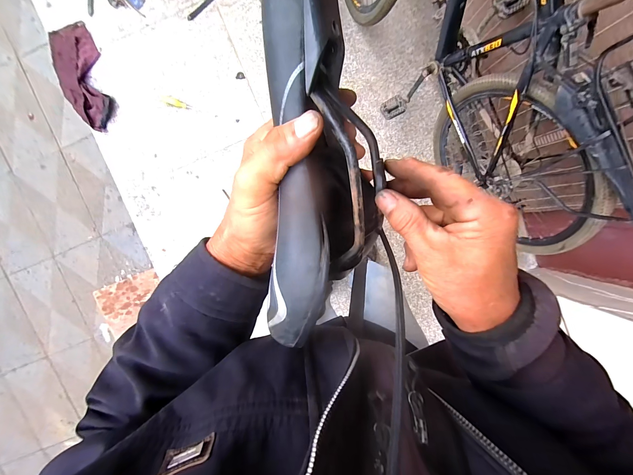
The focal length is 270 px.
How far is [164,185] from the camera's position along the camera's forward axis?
47.40 inches

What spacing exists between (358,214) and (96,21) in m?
1.538

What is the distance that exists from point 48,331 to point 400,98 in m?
1.934

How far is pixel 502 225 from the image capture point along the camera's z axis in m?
0.162

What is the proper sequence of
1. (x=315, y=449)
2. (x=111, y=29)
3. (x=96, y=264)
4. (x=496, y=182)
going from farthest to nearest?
1. (x=96, y=264)
2. (x=111, y=29)
3. (x=496, y=182)
4. (x=315, y=449)

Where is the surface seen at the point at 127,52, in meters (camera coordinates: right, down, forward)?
(-0.780, -0.764, 1.100)

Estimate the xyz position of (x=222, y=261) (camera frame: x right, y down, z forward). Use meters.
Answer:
(-0.072, 0.019, 0.204)

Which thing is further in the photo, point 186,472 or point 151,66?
point 151,66

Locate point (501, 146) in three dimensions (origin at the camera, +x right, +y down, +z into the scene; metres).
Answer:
(0.543, -0.267, 0.781)

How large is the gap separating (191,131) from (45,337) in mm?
1234

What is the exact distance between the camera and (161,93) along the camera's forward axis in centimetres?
114.0

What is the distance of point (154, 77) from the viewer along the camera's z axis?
3.688 ft

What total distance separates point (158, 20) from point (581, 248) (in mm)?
1878

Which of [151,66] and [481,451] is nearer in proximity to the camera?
[481,451]

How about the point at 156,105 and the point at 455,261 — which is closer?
the point at 455,261

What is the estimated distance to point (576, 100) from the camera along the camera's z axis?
56.7 cm

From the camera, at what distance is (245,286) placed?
8.58 inches

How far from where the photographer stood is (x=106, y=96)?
110.9cm

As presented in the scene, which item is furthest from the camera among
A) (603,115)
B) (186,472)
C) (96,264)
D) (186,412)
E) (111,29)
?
(96,264)

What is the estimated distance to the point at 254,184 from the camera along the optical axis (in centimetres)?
16.4

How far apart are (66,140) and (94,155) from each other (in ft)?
0.421

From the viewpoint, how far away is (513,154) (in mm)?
874

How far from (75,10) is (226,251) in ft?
5.024
